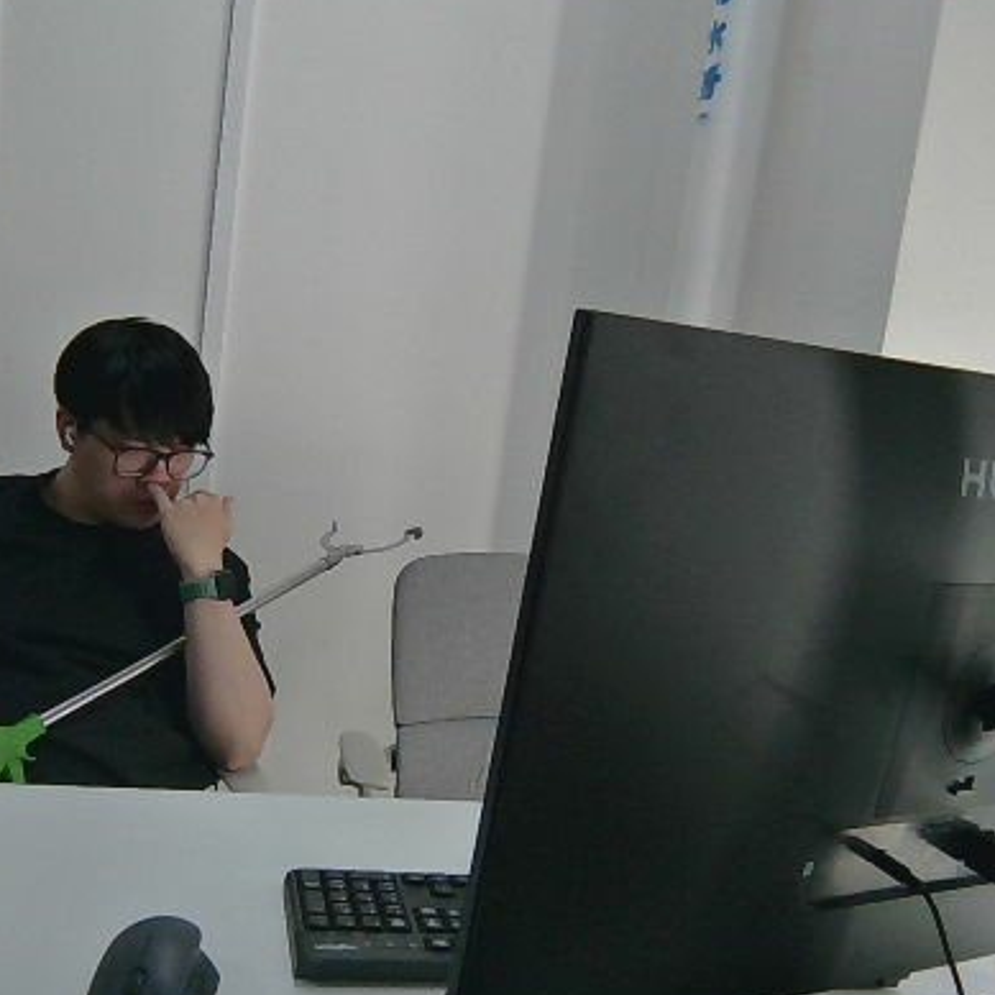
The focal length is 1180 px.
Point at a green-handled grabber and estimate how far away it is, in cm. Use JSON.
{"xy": [1, 743], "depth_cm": 127.6}
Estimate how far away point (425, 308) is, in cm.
228.2
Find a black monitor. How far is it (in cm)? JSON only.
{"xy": [801, 548], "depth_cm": 51.2}
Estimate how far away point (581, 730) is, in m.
0.490
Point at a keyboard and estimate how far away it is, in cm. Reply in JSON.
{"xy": [369, 927], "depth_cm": 83.1}
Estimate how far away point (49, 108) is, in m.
2.077
